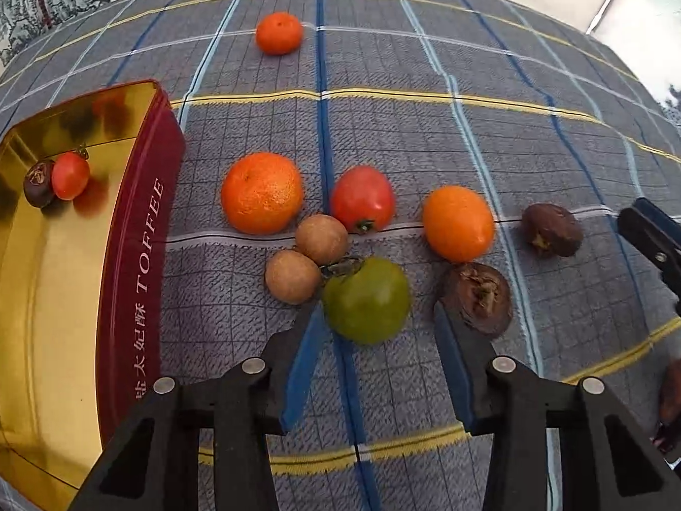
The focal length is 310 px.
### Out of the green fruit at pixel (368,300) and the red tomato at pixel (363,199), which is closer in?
green fruit

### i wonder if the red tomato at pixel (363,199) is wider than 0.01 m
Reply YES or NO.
YES

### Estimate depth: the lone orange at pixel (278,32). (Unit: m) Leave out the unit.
0.203

